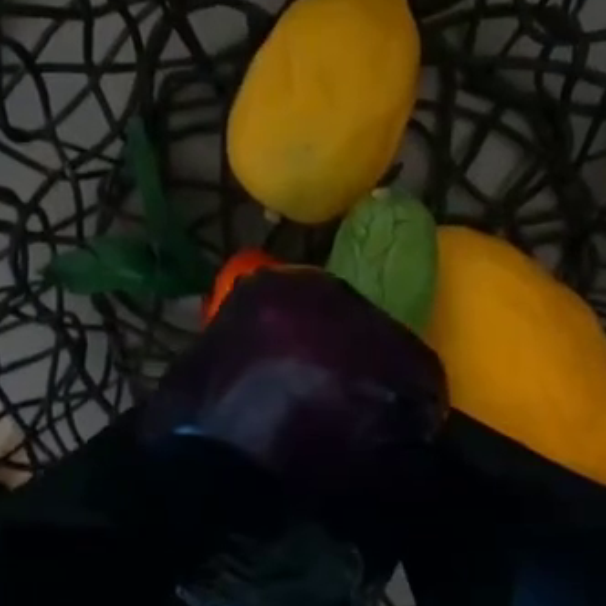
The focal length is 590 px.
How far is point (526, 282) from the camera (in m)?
0.184
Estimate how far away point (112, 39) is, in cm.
22.3
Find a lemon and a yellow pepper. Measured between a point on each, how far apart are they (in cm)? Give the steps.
Lemon: at (325, 94), depth ≈ 17.0 cm
Yellow pepper: at (543, 364), depth ≈ 18.4 cm
Gap in the image plane ≈ 10.6 cm
Depth gap = 18.4 − 17.0 = 1.4 cm
Distance = √(gap in the image plane² + depth gap²) = √(10.6² + 1.4²) = 10.7 cm
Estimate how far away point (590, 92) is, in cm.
20.2
